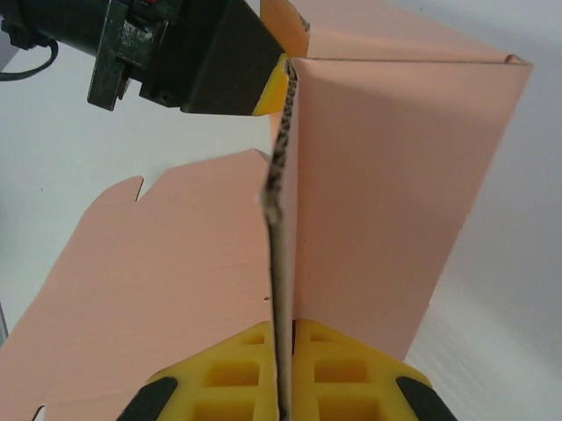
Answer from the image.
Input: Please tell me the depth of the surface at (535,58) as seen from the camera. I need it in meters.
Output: 0.202
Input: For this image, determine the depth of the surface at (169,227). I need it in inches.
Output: 11.1
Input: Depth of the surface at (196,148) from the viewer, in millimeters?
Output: 298
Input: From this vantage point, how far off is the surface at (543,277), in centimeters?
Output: 17.2
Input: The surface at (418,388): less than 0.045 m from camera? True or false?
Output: False
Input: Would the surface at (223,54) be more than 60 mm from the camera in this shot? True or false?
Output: True
